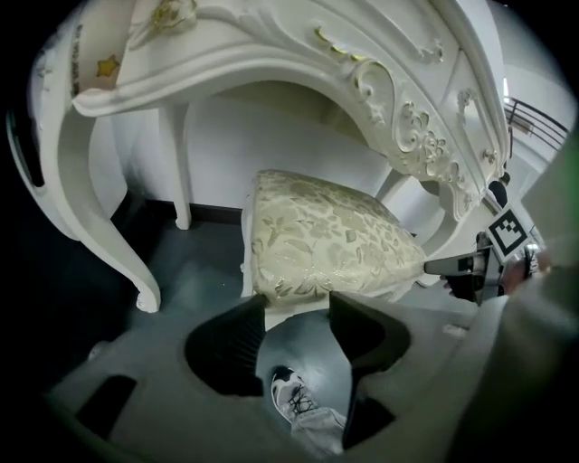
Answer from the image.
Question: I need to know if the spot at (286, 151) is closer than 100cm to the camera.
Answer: yes

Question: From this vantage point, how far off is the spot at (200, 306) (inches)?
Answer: 14.5in

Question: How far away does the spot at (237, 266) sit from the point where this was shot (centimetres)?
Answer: 51.8cm

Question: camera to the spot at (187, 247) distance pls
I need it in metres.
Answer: 0.495m

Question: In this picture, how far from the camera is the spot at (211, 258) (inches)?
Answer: 19.8in

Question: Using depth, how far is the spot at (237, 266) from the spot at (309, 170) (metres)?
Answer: 0.491m

